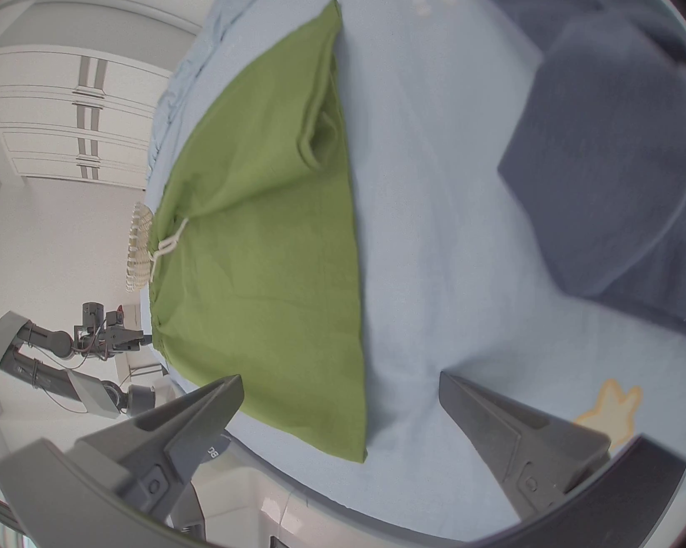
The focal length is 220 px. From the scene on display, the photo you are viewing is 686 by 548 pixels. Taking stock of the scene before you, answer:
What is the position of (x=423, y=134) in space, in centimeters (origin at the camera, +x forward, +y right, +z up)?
(8.7, 3.8, 6.5)

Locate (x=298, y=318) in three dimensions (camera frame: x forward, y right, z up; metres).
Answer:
(0.129, -0.027, -0.027)

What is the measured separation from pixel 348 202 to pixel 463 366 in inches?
3.75

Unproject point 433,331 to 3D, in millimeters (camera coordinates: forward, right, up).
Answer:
(88, 39, -25)

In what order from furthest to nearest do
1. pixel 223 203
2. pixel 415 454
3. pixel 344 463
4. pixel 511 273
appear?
pixel 223 203, pixel 344 463, pixel 415 454, pixel 511 273

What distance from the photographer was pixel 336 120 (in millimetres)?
110

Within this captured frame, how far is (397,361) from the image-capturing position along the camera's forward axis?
0.319ft

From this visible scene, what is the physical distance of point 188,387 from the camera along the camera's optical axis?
30.5cm

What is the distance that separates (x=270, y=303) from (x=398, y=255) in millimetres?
94

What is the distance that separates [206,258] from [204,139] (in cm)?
12.2

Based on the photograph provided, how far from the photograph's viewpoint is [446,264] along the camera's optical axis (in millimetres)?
85

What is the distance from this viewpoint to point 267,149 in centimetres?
11.3

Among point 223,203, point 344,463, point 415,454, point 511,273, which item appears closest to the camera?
point 511,273

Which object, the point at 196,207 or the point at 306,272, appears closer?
the point at 306,272

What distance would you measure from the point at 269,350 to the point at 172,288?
0.250 meters

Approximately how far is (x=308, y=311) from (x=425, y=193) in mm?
89

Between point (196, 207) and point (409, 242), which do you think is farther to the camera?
point (196, 207)

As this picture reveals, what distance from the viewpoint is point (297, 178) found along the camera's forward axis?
0.123 m

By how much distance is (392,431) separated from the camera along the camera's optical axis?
3.89 inches

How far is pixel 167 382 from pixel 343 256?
22.59 inches

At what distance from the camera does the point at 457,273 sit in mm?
82

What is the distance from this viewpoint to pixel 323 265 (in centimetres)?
11.9
